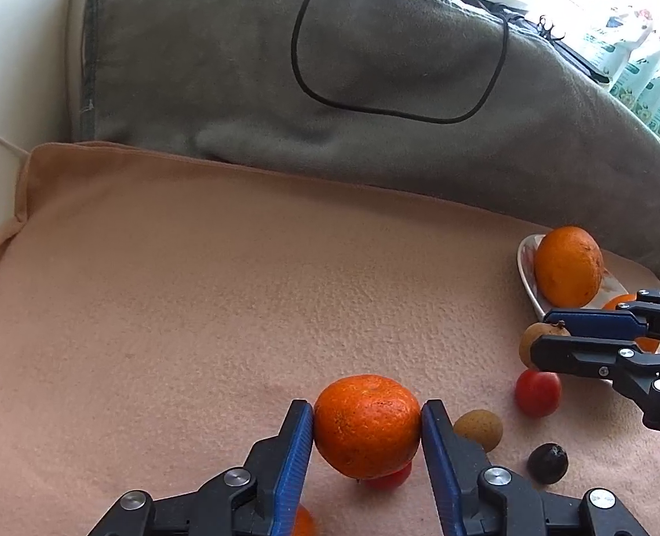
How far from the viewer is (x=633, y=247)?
374 mm

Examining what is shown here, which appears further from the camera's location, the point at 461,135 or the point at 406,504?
the point at 461,135

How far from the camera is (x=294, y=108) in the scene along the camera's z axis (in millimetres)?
262

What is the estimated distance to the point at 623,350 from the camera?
11.3 cm

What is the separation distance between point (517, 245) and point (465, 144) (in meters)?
0.121

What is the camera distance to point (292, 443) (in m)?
0.090

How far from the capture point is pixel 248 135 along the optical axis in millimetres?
278

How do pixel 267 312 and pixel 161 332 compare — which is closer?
pixel 161 332

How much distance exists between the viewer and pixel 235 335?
0.612 feet

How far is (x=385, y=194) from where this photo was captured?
1.030 feet

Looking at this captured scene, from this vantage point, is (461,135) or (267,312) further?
(461,135)

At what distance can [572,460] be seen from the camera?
0.165 m

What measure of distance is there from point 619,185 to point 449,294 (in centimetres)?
27.3

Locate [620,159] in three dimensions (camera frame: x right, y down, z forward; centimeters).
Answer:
(30.3, -13.2, 27.5)

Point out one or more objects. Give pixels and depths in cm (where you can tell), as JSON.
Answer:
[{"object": "black cable", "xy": [403, 115]}, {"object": "large orange", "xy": [568, 266], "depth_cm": 23.7}, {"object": "grey blanket", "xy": [374, 77], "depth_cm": 24.1}, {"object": "mandarin", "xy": [366, 426], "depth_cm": 10.4}, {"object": "tomato", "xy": [389, 479]}]

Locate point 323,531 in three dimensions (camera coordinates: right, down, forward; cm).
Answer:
(-0.6, 11.1, 12.2)

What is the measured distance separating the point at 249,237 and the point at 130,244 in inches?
3.34

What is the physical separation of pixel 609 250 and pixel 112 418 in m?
0.556
